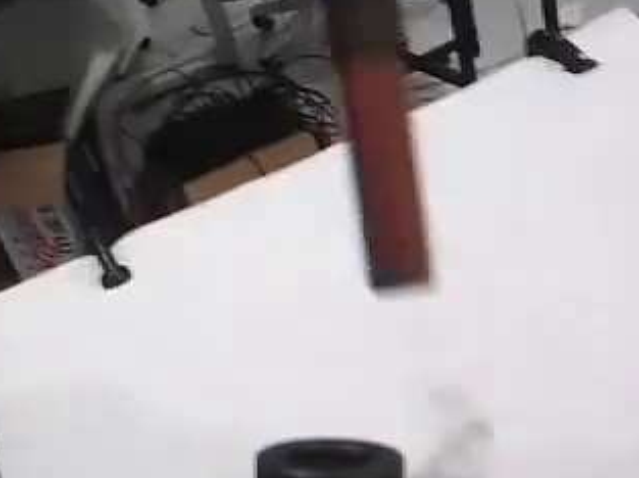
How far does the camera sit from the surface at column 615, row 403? 0.499 metres
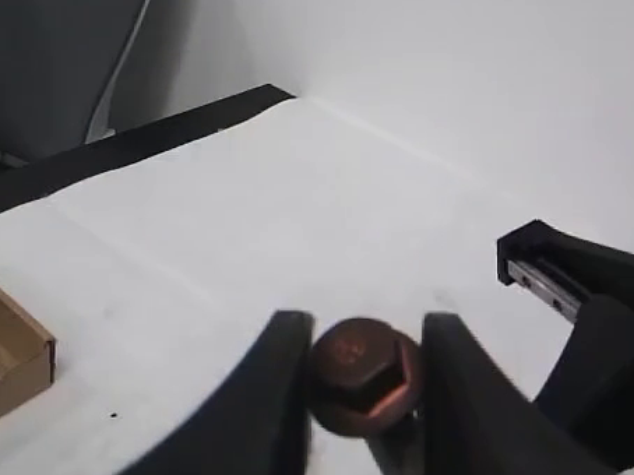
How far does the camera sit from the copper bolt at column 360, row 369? 0.107 metres
